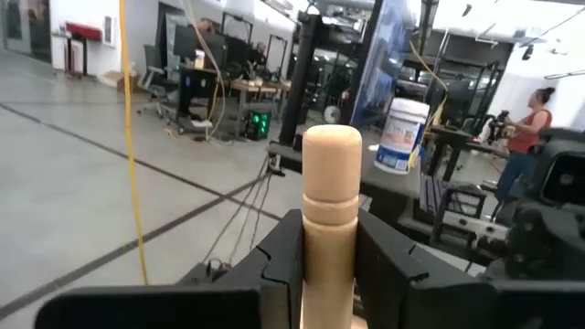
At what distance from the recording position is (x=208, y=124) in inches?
166.47

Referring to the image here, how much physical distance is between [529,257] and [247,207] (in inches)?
95.63

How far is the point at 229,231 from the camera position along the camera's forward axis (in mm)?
2167

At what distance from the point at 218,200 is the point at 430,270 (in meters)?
2.619

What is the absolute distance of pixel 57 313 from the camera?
3.6 cm

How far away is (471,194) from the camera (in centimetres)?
26.4

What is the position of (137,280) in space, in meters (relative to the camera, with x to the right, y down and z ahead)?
(-0.825, 0.592, 1.539)

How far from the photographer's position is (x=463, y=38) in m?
4.477

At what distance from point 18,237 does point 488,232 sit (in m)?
2.241

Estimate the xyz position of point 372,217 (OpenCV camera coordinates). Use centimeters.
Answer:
(2.5, 1.6, 9.5)

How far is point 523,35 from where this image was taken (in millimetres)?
4251

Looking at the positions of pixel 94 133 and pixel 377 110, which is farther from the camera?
pixel 94 133

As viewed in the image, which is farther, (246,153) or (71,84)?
(71,84)

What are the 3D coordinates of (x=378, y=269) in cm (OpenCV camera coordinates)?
(2.2, 2.6, 7.7)

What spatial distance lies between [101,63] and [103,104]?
1520 mm

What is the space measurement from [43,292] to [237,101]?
3.595 metres

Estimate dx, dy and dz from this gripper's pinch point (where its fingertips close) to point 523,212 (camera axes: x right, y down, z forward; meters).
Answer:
(0.161, 0.015, 0.109)

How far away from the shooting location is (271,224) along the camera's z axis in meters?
2.397

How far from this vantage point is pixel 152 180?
8.672 feet

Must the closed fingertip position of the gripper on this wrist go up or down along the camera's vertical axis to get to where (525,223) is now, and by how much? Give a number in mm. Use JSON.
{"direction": "down", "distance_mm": 23}

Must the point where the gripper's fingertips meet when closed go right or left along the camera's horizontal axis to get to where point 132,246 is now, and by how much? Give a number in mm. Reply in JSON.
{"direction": "left", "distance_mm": 999}

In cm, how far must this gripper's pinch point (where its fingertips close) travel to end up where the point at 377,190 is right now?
72.2

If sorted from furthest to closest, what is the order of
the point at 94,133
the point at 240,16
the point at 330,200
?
1. the point at 240,16
2. the point at 94,133
3. the point at 330,200

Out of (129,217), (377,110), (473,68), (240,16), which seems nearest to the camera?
(377,110)

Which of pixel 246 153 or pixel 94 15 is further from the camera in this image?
pixel 94 15

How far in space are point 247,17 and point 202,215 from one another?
3993 mm

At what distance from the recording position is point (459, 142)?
3.090 m
